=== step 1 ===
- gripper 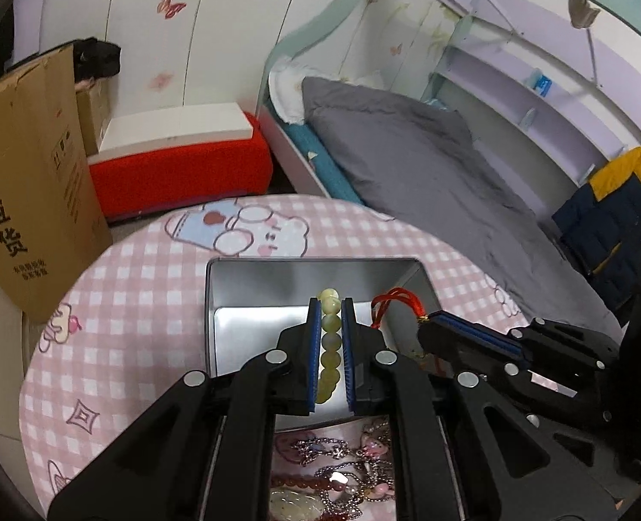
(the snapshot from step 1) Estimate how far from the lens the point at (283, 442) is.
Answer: 14.4 cm
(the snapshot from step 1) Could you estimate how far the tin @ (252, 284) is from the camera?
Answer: 16.6 cm
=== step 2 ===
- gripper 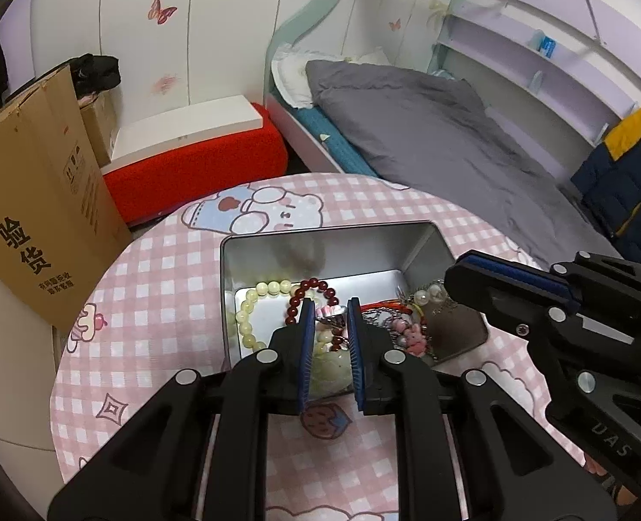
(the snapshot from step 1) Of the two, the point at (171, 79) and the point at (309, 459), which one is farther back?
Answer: the point at (171, 79)
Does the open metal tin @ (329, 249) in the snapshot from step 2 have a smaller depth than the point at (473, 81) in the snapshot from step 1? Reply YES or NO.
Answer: YES
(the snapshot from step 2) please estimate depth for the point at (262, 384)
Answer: 6.9 cm
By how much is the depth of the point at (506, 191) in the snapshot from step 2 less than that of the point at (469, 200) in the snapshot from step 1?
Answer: 13.0 cm
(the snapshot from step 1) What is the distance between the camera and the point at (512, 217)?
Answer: 86.5 cm
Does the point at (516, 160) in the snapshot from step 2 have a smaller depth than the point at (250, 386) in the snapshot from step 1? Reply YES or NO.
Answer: NO
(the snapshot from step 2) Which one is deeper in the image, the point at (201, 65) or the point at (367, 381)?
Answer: the point at (201, 65)
